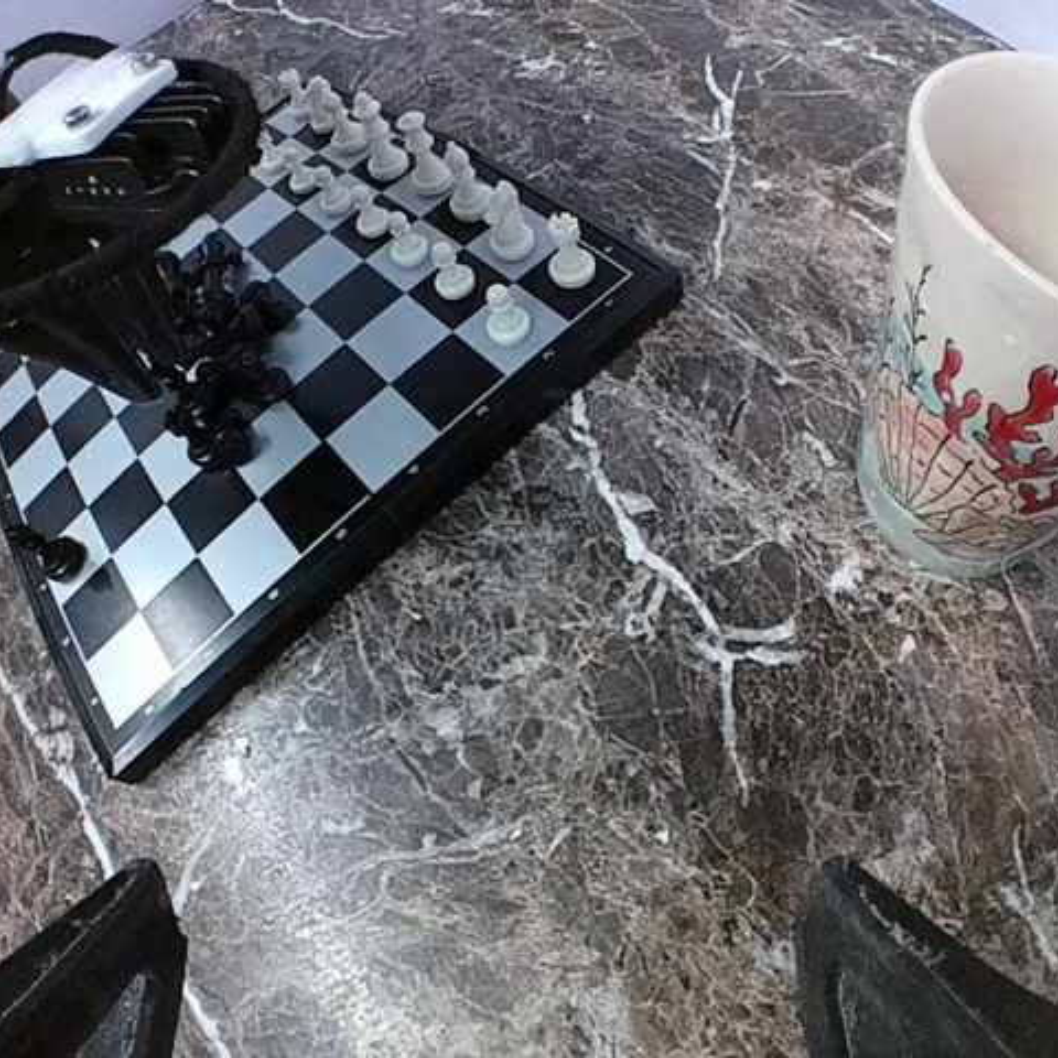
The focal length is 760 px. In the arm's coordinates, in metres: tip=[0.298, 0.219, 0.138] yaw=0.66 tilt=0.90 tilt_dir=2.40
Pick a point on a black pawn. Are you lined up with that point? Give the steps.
Black pawn: pixel (58, 556)
Where the gripper would land if it went straight down: (583, 883)
Gap right in the picture ~ -0.202 m
Gap up in the picture ~ 0.115 m
Picture right, in the arm's axes = (cos(yaw), sin(yaw)) = (cos(0.66), sin(0.66)) = (0.790, 0.613)
Picture up, in the arm's axes = (-sin(yaw), cos(yaw)) = (-0.613, 0.790)
Move = gap right * picture right + gap up * picture up = -0.202 * (0.790, 0.613) + 0.115 * (-0.613, 0.790) = (-0.230, -0.033) m
Goal = tip + move = (0.298, 0.219) + (-0.230, -0.033) = (0.068, 0.186) m
Length of the move = sqrt((-0.230)**2 + (-0.033)**2) = 0.232 m
Lined up (within 0.02 m)? 0.232 >= 0.02, so no
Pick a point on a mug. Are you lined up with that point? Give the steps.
Mug: pixel (1043, 358)
Where the gripper would land if it went straight down: (583, 883)
Gap right in the picture ~ 0.106 m
Gap up in the picture ~ 0.084 m
Picture right, in the arm's axes = (cos(yaw), sin(yaw)) = (cos(0.66), sin(0.66)) = (0.790, 0.613)
Picture up, in the arm's axes = (-sin(yaw), cos(yaw)) = (-0.613, 0.790)
Move = gap right * picture right + gap up * picture up = 0.106 * (0.790, 0.613) + 0.084 * (-0.613, 0.790) = (0.032, 0.131) m
Goal = tip + move = (0.298, 0.219) + (0.032, 0.131) = (0.330, 0.350) m
Length of the move = sqrt(0.032**2 + 0.131**2) = 0.135 m
Lined up (within 0.02 m)? 0.135 >= 0.02, so no
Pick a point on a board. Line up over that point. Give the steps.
Board: pixel (210, 567)
Where the gripper would land if it went straight down: (583, 883)
Gap right in the picture ~ -0.129 m
Gap up in the picture ~ 0.108 m
Picture right, in the arm's axes = (cos(yaw), sin(yaw)) = (cos(0.66), sin(0.66)) = (0.790, 0.613)
Picture up, in the arm's axes = (-sin(yaw), cos(yaw)) = (-0.613, 0.790)
Move = gap right * picture right + gap up * picture up = -0.129 * (0.790, 0.613) + 0.108 * (-0.613, 0.790) = (-0.168, 0.006) m
Goal = tip + move = (0.298, 0.219) + (-0.168, 0.006) = (0.130, 0.225) m
Length of the move = sqrt((-0.168)**2 + 0.006**2) = 0.168 m
Already lined up (within 0.02 m)? 0.168 >= 0.02, so no
